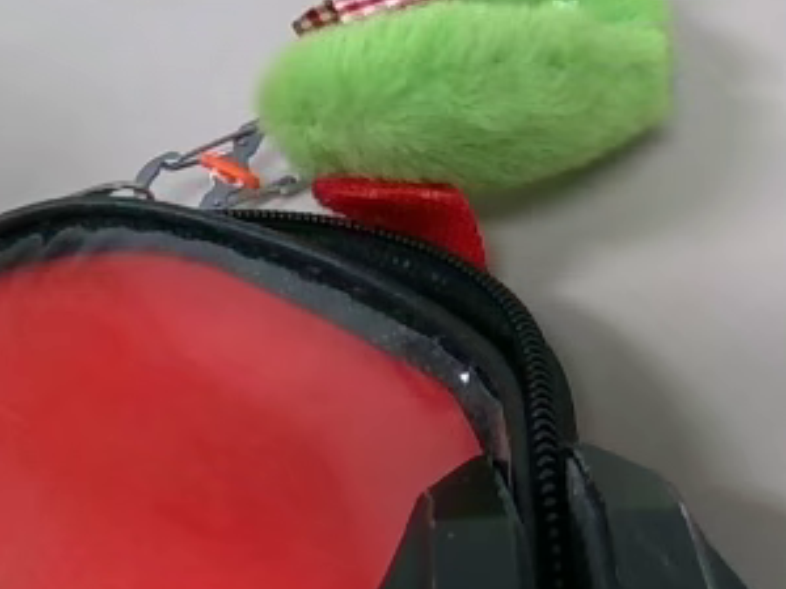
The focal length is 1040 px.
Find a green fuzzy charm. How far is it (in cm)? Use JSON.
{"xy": [486, 90], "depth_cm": 14.4}
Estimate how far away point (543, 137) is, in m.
0.15
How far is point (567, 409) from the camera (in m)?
0.10
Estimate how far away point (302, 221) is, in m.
0.14
